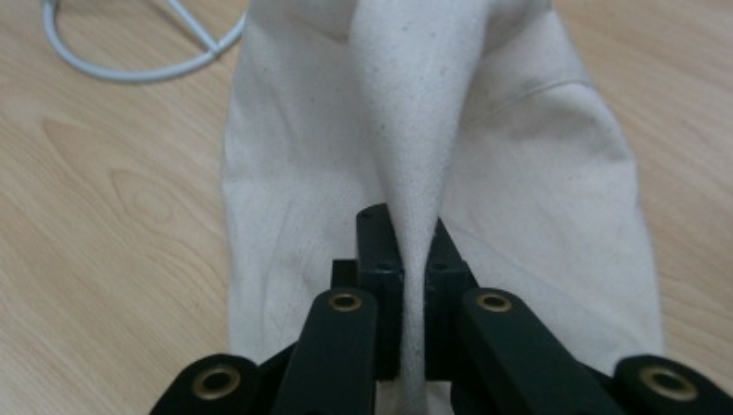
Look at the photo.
**Question:** Camera-to-point at (106, 235) range in centimetres?
**Answer:** That's 19.6 cm.

**Question:** What's the range from the camera to the point at (108, 209) in centimetres?
**Answer:** It's about 20.1 cm away.

**Question:** Which is the more distant of the point at (726, 384) and the point at (696, 67)?
**Answer:** The point at (696, 67), by depth.

**Question:** Which is farther out, the point at (615, 166) or the point at (373, 264)?
**Answer:** The point at (615, 166), I'd say.

**Question:** Determine the distance from the point at (615, 166) to the point at (696, 67). [centimetres]
**Answer:** Around 12.1 cm.

**Question:** Looking at this photo, what's the depth of the point at (696, 343) in centimetres?
**Answer:** Depth: 18.5 cm.

**Question:** Estimate the true distance between the point at (108, 209) and the point at (696, 343). [centimetres]
**Answer:** About 29.1 cm apart.

